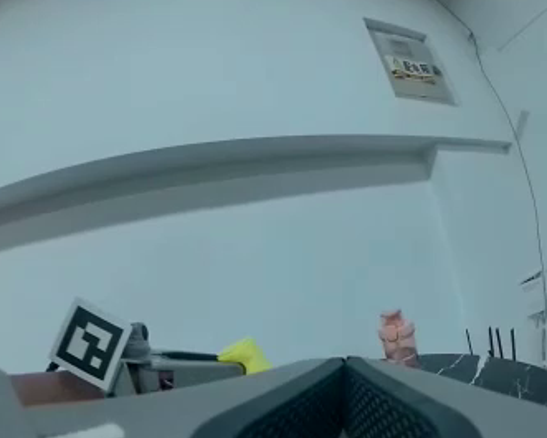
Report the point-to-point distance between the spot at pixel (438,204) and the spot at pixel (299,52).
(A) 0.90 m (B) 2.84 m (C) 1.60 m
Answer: (A)
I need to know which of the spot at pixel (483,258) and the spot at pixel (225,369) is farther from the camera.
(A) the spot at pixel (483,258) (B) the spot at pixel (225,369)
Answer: (A)
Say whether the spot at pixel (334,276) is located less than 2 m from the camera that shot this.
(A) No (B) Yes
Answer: (B)
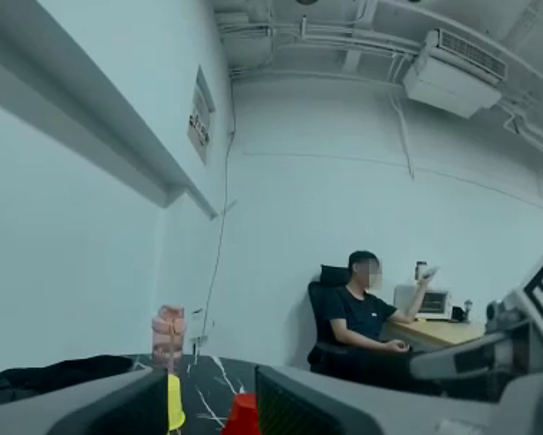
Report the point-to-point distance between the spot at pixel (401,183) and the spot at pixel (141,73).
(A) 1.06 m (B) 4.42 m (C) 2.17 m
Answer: (C)
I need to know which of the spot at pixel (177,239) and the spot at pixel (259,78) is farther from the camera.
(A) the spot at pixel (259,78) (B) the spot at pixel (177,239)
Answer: (A)
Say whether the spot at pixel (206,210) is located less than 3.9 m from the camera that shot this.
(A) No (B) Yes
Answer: (B)
